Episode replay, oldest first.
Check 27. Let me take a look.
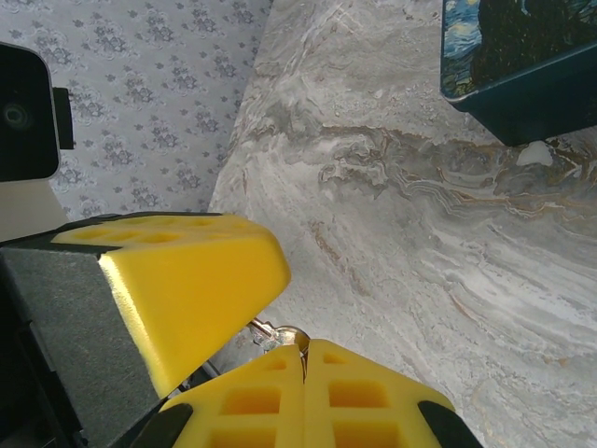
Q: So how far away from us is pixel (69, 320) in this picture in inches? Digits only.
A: 3.6
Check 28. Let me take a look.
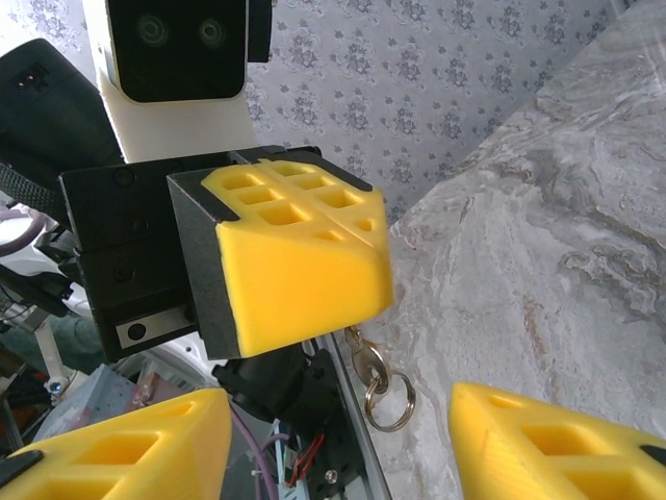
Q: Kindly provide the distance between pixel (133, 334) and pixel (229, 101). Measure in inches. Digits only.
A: 3.4
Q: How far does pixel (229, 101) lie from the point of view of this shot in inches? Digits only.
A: 5.6
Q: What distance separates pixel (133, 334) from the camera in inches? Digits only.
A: 5.2
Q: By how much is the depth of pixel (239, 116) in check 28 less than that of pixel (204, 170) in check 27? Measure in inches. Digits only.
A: 21.8
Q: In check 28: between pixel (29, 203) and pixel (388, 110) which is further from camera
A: pixel (388, 110)
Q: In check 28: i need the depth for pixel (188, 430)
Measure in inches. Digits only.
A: 2.8
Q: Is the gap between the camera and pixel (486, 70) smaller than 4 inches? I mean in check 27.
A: no
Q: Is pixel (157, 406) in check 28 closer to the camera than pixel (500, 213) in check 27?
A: yes
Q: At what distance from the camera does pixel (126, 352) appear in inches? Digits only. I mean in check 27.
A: 3.4
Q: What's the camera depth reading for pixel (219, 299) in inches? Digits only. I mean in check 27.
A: 3.4
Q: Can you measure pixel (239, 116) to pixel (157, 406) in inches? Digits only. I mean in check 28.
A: 4.1
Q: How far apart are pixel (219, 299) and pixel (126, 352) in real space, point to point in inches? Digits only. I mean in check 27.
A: 1.0
